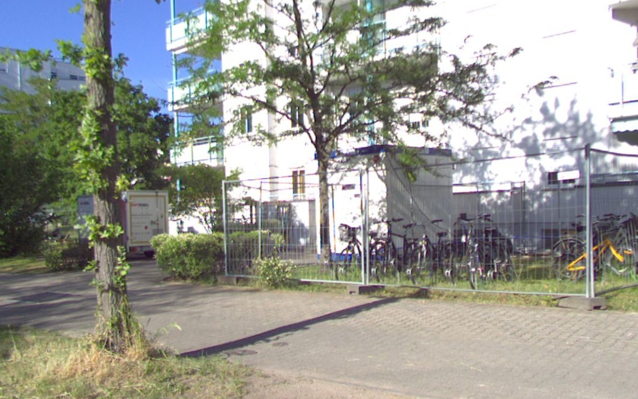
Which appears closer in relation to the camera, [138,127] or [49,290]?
[49,290]

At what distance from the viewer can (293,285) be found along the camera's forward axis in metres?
11.3

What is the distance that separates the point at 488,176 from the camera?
19936 mm

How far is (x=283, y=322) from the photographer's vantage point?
8067 millimetres

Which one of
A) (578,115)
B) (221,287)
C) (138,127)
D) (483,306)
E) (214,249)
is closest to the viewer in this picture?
(483,306)

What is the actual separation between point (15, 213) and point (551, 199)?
1667cm

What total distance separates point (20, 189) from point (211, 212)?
659cm

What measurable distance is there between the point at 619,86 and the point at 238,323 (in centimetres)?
1250

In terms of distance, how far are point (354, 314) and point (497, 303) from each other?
1903mm

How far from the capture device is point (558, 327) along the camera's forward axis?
6.85 m

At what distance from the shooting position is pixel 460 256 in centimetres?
1007

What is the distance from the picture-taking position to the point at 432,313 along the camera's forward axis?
324 inches

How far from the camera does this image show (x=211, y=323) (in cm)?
844

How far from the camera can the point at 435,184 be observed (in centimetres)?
1737

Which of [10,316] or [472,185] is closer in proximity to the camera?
[10,316]

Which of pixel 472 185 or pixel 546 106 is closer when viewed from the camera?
pixel 546 106

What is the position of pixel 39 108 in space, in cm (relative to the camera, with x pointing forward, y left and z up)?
(4706, 2080, 652)

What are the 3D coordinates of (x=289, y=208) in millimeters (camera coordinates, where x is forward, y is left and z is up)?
(24284, 1144, -363)

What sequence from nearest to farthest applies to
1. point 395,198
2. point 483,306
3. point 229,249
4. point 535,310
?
point 535,310, point 483,306, point 229,249, point 395,198

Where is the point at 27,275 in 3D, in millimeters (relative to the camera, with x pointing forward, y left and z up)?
(17172, 8038, -2027)

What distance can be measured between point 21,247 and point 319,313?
16845 millimetres

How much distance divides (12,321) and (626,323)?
27.7 ft

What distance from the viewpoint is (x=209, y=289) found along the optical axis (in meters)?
11.6
